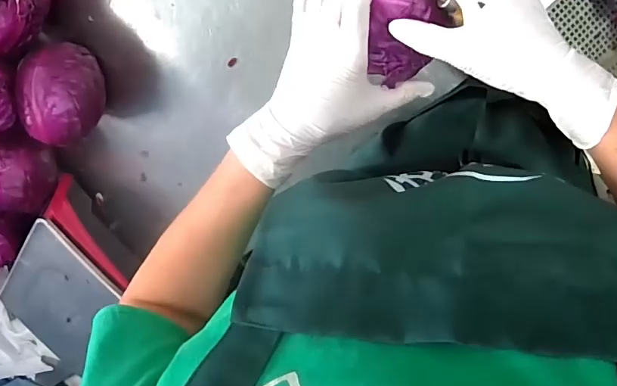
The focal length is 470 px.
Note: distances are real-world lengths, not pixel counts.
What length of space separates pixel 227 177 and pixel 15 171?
0.305 m

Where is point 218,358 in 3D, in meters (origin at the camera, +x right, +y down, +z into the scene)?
(-0.042, 0.080, 0.210)

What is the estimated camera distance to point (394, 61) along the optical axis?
332mm

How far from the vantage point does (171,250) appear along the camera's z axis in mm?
343

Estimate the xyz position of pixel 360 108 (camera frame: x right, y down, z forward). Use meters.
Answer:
(0.038, -0.061, 0.332)

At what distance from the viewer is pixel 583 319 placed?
7.51 inches

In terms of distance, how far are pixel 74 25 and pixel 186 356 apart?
16.42 inches

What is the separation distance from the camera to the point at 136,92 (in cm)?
49.3

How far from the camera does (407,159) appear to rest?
0.395 m

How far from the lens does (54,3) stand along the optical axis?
17.94 inches

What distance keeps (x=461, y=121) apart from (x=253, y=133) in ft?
0.596

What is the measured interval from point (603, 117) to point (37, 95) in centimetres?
48.5

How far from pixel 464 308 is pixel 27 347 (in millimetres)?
897

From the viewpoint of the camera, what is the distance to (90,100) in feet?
1.465

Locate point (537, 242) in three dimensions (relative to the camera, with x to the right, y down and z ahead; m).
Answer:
(0.119, 0.030, 0.222)

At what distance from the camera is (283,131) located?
33.3 cm

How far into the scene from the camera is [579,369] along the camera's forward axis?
0.573 feet
